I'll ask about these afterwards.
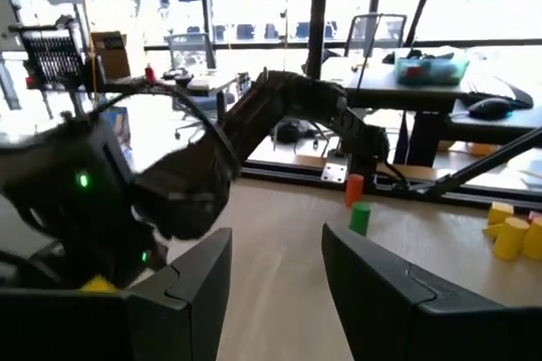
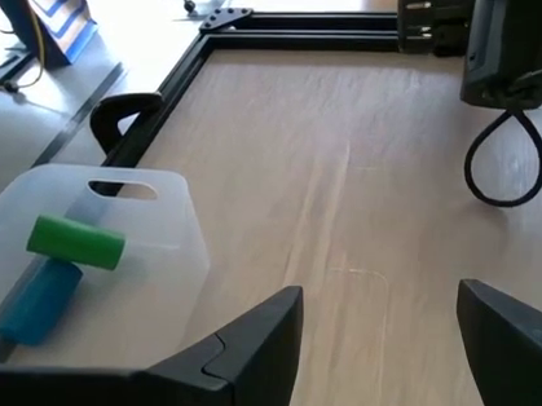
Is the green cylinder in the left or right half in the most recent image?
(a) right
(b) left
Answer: b
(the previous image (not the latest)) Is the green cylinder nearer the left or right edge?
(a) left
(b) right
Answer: b
